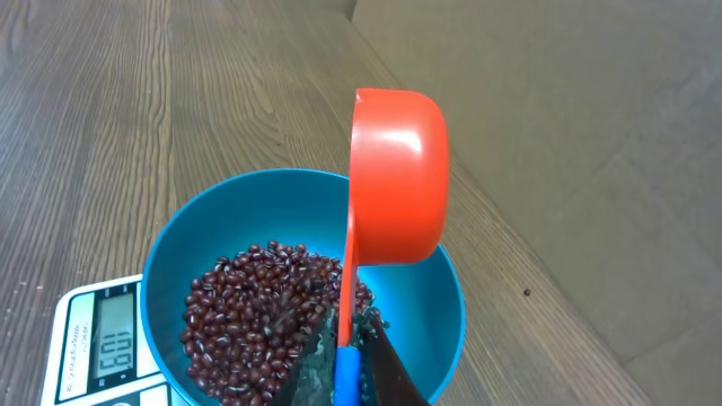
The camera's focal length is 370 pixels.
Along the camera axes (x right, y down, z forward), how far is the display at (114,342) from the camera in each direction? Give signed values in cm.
-14.8, 8.6, 22.1
